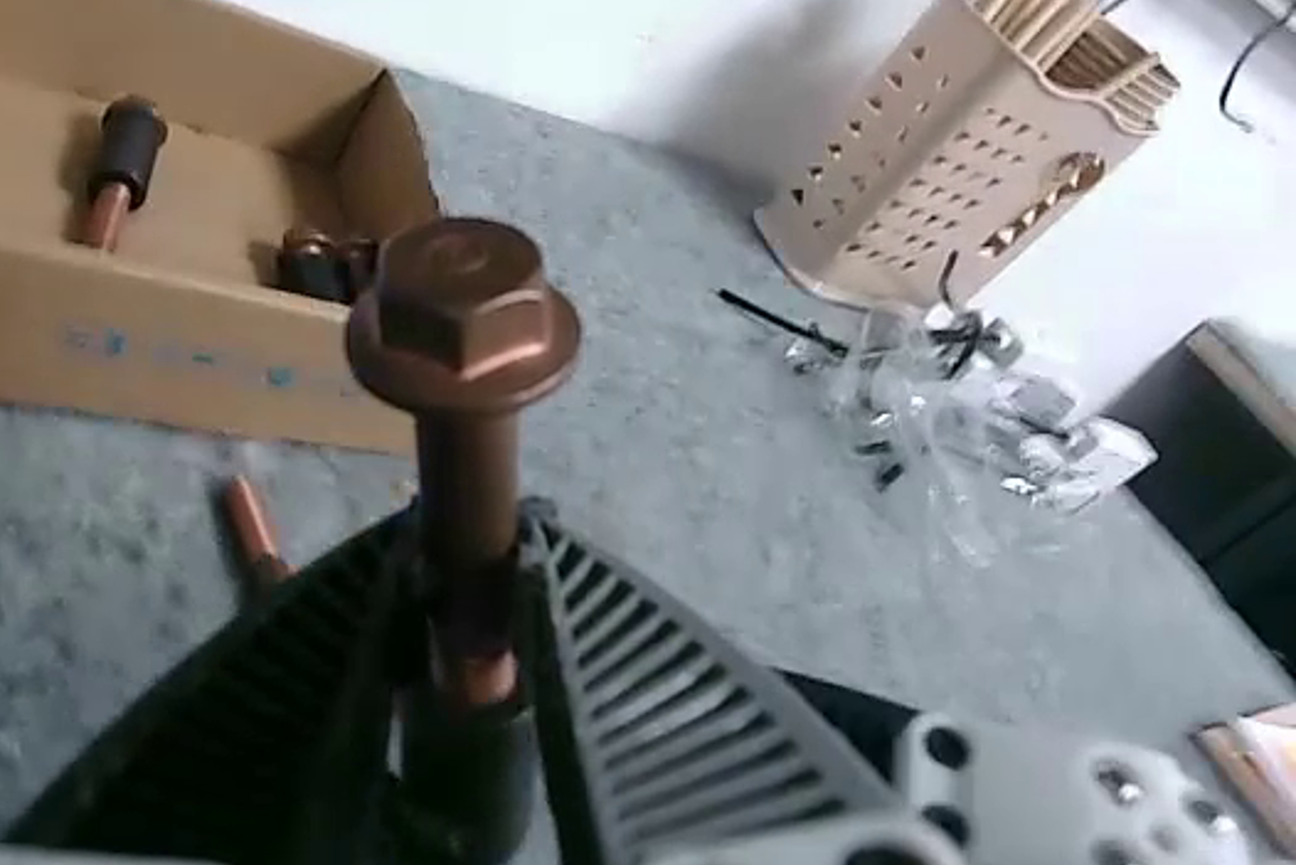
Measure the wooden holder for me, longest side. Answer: About 20.7 cm
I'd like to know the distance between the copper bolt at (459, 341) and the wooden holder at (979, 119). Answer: About 52.0 cm
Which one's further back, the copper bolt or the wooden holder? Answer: The wooden holder
